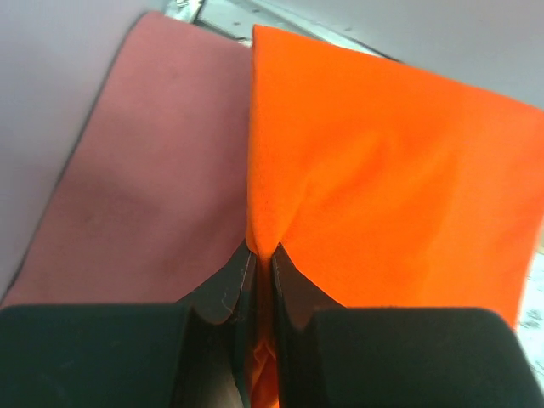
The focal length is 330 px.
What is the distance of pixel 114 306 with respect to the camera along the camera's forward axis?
0.034 m

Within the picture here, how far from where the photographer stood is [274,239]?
133 mm

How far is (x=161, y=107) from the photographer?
19.5 cm

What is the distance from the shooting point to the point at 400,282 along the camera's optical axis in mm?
188

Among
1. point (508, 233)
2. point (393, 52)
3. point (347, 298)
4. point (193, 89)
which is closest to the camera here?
point (347, 298)

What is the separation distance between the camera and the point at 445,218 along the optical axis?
20.2 cm

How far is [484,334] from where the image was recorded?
0.032 metres

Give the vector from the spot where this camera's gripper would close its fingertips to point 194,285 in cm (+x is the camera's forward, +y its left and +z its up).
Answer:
(3.7, 3.8, -2.6)

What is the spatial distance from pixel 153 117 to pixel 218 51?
59mm

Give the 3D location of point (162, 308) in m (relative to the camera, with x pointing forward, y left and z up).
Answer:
(0.035, 0.011, -0.011)

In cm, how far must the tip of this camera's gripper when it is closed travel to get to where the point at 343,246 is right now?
5.1

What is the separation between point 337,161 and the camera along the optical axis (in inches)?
6.75

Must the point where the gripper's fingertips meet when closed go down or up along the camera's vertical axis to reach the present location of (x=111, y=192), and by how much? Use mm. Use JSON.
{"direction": "up", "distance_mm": 26}

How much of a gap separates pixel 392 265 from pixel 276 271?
0.108 m

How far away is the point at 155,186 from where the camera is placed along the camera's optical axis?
190mm

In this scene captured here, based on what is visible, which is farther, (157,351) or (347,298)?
(347,298)

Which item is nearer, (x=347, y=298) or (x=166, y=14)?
(x=347, y=298)

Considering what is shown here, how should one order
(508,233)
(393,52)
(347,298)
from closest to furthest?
(347,298) → (508,233) → (393,52)

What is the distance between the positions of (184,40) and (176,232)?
0.117m

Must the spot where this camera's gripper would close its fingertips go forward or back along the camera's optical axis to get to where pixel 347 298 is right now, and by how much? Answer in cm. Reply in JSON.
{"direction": "forward", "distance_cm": 2.6}

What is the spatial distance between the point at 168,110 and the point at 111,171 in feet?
0.157

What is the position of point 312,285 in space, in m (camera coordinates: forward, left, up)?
(0.092, -0.013, -0.022)

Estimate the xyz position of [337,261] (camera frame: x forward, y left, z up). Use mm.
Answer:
(175, -38, -28)

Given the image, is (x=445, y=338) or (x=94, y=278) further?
(x=94, y=278)

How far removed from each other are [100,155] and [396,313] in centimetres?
18.9

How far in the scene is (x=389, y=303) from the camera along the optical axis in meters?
0.185

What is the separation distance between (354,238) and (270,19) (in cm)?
16.8
